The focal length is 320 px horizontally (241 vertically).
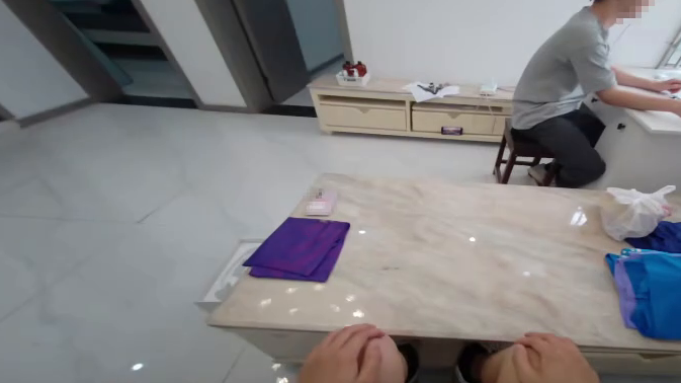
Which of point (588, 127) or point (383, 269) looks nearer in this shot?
point (383, 269)

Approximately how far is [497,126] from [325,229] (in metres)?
1.72

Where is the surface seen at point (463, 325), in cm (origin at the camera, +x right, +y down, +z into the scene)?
(23.9, 36.9, 58.4)

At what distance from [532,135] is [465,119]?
0.92m

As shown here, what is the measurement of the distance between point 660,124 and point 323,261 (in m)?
1.28

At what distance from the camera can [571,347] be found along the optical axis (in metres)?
0.32

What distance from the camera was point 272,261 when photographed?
0.84 meters

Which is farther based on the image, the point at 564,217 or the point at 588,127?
the point at 588,127

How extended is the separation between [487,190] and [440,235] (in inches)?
12.86

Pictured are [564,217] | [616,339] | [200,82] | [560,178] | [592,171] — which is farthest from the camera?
[200,82]

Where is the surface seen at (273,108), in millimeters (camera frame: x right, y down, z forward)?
(-565, -1009, 3456)

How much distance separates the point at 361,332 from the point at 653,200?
34.03 inches

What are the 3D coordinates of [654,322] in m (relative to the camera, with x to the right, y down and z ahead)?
(0.621, 0.354, 0.452)

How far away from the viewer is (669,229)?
637 mm

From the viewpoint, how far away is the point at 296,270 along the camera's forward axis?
79.7 centimetres

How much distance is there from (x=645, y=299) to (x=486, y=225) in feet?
1.51

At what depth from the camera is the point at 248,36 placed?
113.28 inches

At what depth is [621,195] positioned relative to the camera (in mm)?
670

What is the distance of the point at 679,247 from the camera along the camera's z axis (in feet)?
1.94

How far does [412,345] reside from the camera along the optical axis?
808 millimetres

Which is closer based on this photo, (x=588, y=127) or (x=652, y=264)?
(x=652, y=264)

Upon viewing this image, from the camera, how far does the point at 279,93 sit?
133.44 inches

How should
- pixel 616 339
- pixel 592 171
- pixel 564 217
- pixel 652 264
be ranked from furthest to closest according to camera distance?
pixel 592 171
pixel 564 217
pixel 652 264
pixel 616 339
